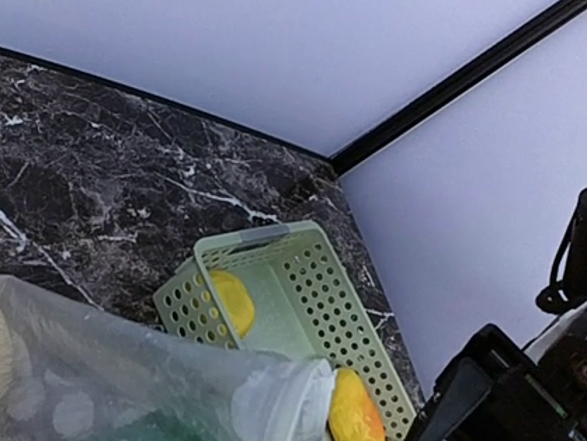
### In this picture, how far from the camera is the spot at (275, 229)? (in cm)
47.6 centimetres

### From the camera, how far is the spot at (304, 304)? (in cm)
55.7 centimetres

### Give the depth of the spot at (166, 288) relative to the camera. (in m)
0.403 metres

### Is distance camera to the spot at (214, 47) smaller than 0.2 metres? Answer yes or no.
no

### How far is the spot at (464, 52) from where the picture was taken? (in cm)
76.5 centimetres

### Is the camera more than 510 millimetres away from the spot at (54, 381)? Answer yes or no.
no

